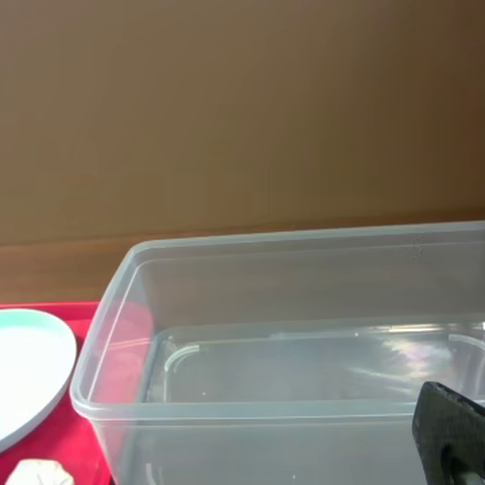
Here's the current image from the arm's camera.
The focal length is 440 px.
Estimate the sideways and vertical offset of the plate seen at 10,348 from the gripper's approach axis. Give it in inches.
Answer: 7 in to the left, 7 in down
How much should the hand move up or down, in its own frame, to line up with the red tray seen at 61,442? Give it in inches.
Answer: 7 in down
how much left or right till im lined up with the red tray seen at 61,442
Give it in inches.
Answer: 4 in to the left
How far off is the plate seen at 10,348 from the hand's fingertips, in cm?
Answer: 36 cm
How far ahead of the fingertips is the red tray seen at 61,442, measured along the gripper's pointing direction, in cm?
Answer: 15 cm
